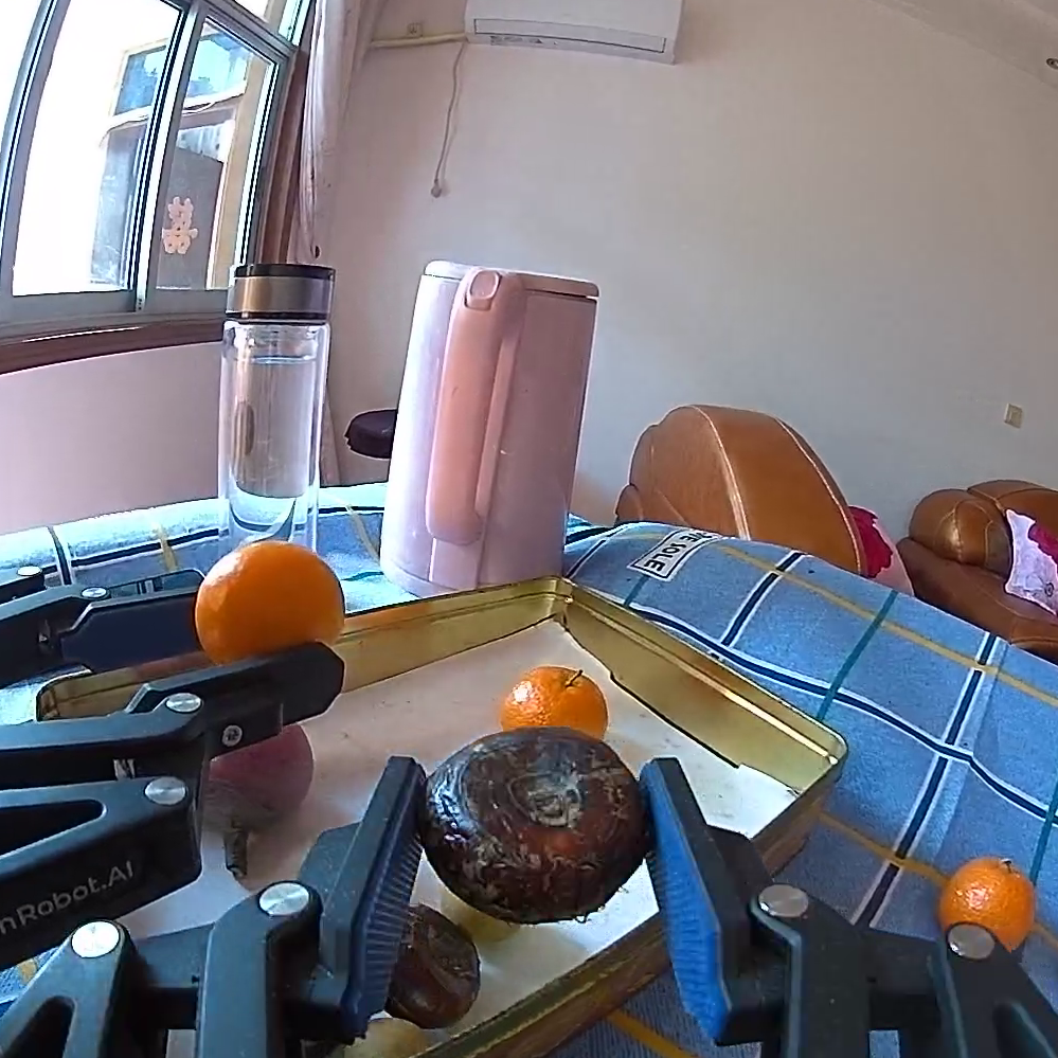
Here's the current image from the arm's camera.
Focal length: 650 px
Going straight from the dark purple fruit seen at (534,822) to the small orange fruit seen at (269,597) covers 8.7 centimeters.
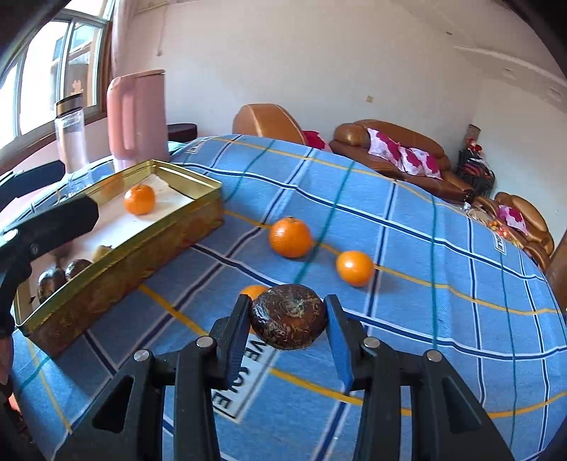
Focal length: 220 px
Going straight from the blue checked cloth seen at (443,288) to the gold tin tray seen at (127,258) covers 34.1 centimeters.
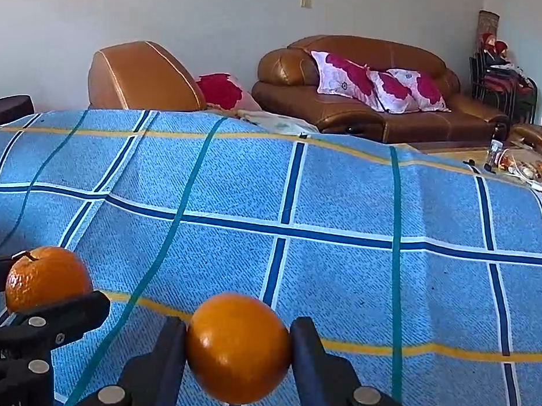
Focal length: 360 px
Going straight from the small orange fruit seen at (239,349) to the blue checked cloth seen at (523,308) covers 20.3 centimeters.
